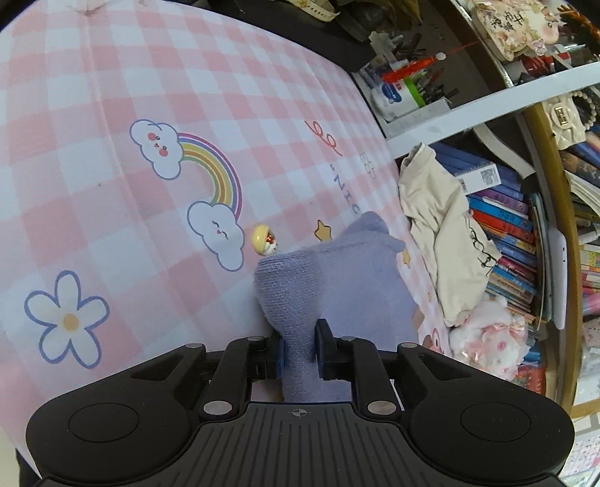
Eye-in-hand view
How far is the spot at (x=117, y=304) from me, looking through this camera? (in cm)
about 10.1 centimeters
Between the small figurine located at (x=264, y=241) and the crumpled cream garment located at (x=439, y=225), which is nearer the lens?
the small figurine
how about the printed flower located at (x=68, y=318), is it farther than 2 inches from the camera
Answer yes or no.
yes
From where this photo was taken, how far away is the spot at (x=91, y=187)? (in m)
about 0.100 meters
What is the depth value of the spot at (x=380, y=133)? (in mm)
about 480 millimeters
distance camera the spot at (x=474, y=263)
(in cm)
about 48.4 centimeters
